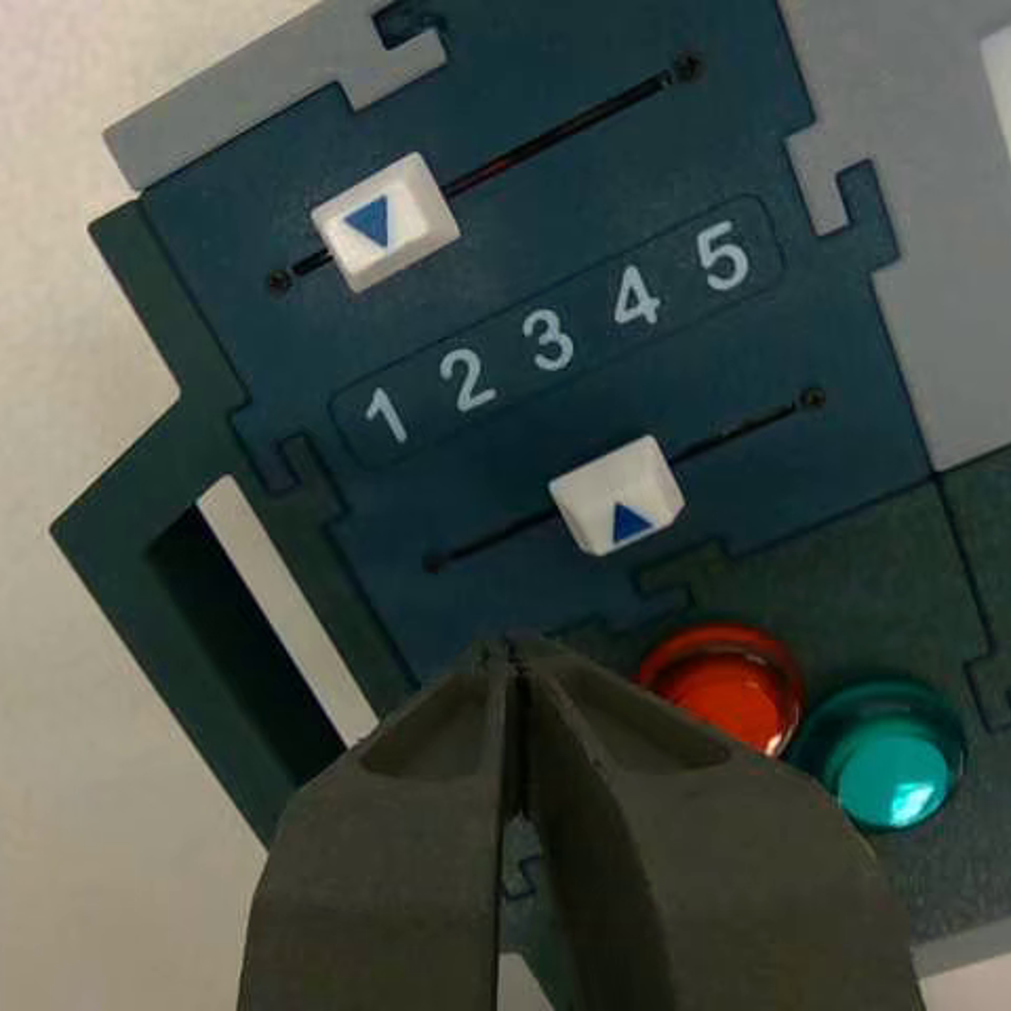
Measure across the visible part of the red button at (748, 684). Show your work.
True size ~ 2.8 cm
Endpoints: (667, 640), (800, 712)
Apparent size = sqrt((800 - 667)**2 + (712 - 640)**2) = 151 px
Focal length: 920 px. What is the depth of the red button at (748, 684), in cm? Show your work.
Depth = focal length * true size / apparent size = 920 * 2.8 / 151 = 17.1 cm
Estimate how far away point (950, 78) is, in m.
0.134
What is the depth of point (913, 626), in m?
0.165
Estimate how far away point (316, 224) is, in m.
0.138
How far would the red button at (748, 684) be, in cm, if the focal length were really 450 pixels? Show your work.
Depth = focal length * true size / apparent size = 450 * 2.8 / 151 = 8.3 cm
